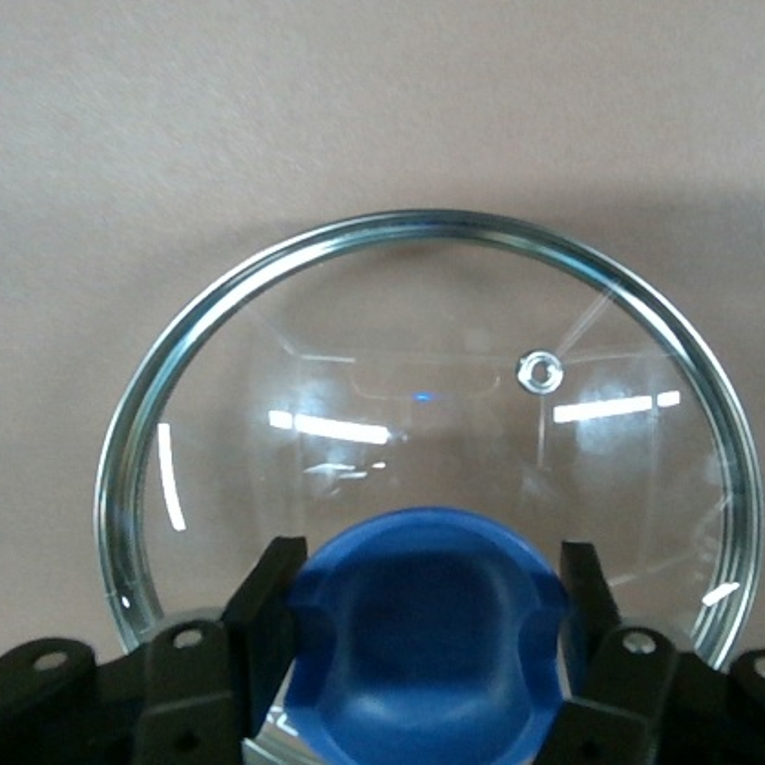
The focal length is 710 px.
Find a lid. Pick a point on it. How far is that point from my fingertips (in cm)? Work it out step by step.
Where the fingertips would meet: pixel (432, 602), depth ≈ 16.4 cm
Lid: pixel (391, 362), depth ≈ 22.6 cm
Ahead = object depth − fingertip depth = 22.6 − 16.4 = 6.2 cm
Right of the fingertips ≈ -1.7 cm
Down from the fingertips ≈ -5.3 cm
Straight-line distance = √(ahead² + right² + down²) = √(6.2² + (-1.7)² + (-5.3)²) = 8.3 cm
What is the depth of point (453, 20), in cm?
21.4
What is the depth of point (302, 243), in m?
0.17
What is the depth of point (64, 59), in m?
0.21
